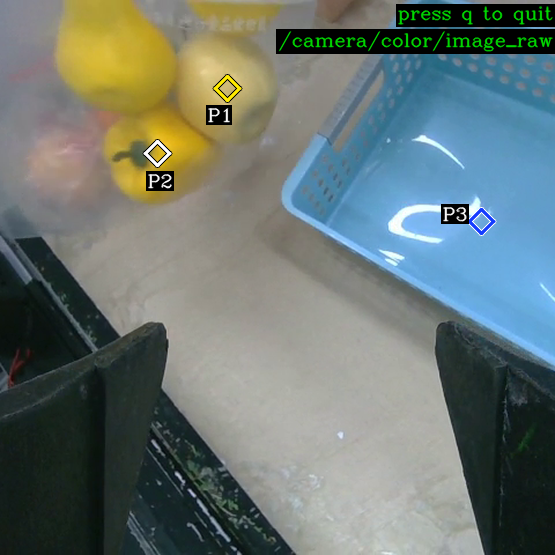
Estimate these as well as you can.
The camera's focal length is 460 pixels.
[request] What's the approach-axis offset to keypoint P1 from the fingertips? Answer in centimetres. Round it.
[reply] 21
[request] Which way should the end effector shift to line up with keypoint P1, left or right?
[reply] left
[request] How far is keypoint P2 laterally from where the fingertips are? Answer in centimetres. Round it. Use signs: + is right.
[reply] -10
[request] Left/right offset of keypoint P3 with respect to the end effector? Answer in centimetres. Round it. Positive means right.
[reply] 15
